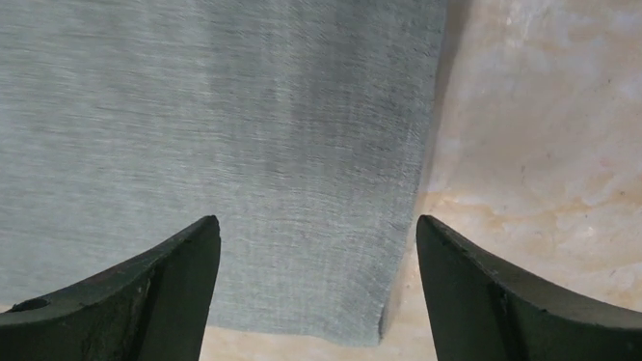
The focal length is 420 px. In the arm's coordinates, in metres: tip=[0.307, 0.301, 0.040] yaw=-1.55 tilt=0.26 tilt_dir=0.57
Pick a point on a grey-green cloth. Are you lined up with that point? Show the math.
Grey-green cloth: pixel (176, 73)
Where the gripper would land: (326, 180)
Offset right in the image: about -0.051 m
Offset up in the image: about 0.043 m
Image right, in the arm's axes = (cos(yaw), sin(yaw)) = (cos(-1.55), sin(-1.55)) = (0.021, -1.000)
Image up, in the arm's axes = (-sin(yaw), cos(yaw)) = (1.000, 0.021)
Move = offset right * image right + offset up * image up = -0.051 * (0.021, -1.000) + 0.043 * (1.000, 0.021) = (0.042, 0.052) m
New position = tip + move = (0.307, 0.301) + (0.042, 0.052) = (0.349, 0.353) m
Distance to move = sqrt(0.042^2 + 0.052^2) = 0.067 m
Lined up (within 0.02 m)? 0.067 >= 0.02, so no
